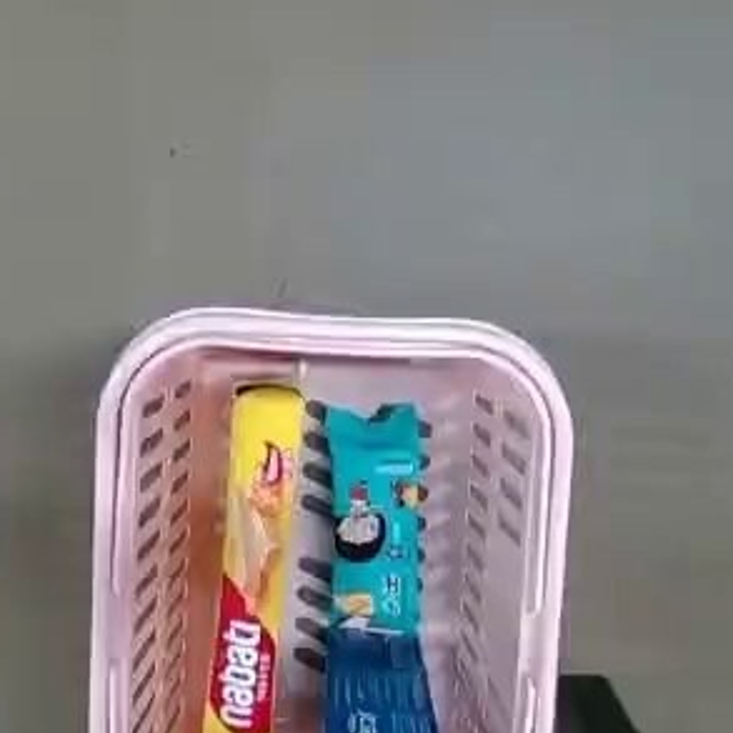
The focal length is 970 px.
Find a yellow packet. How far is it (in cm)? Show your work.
Pixel: (266, 419)
Opposite edges: (221, 581), (283, 587)
Apparent size = √((283 − 221)² + (587 − 581)²) = 62 px
Physical size ≈ 3.0 cm
Depth = focal length × physical size ÷ apparent size = 970 × 3.0 ÷ 62 = 46.9 cm
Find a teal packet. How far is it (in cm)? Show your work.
Pixel: (371, 449)
Opposite edges: (371, 416), (371, 629)
Apparent size = 629 − 416 = 213 px
Physical size ≈ 11.7 cm
Depth = focal length × physical size ÷ apparent size = 970 × 11.7 ÷ 213 = 53.3 cm
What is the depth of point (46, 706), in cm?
56.9
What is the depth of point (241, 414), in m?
0.46
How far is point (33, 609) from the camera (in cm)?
56.4
